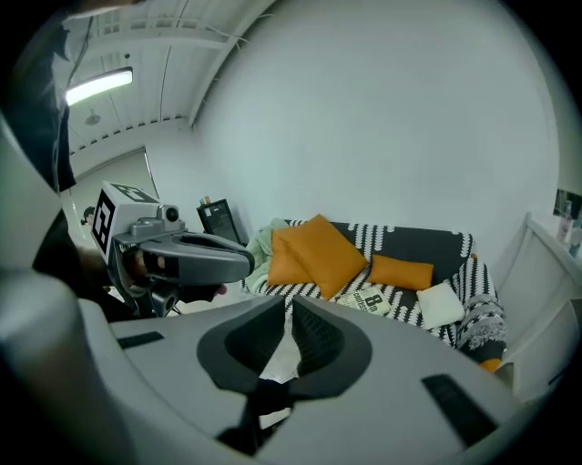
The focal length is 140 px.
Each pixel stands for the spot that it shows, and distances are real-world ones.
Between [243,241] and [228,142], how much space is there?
1658mm

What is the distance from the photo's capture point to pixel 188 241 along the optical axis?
0.15 meters

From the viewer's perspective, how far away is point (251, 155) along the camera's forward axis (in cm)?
136.5

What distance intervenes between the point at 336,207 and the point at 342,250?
0.34m

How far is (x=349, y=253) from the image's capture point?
34.25 inches

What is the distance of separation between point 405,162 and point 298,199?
0.86m

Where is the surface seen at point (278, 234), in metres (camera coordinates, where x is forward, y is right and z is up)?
(1.024, -0.096, -0.014)

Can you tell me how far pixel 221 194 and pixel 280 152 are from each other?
1.69 meters

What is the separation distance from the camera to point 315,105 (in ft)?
2.42

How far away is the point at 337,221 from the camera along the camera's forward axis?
1.04m

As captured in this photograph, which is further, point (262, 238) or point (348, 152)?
point (262, 238)

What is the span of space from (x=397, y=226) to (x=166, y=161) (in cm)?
343.5

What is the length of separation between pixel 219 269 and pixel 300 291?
84.5 cm

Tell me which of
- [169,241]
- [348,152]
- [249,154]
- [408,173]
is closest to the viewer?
[169,241]

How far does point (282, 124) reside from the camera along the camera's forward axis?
3.172ft

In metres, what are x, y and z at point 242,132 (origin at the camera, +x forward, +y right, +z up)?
(1.300, -0.544, 1.136)

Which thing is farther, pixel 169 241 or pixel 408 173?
pixel 408 173

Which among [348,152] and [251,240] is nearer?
[348,152]

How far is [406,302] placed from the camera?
552 millimetres

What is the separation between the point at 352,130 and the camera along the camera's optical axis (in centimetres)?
69.0

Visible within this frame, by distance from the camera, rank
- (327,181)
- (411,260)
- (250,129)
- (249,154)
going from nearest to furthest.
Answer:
(411,260) < (327,181) < (250,129) < (249,154)

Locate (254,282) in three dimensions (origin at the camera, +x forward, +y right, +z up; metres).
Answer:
(1.030, -0.285, -0.395)

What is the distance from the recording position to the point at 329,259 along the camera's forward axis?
0.84 metres
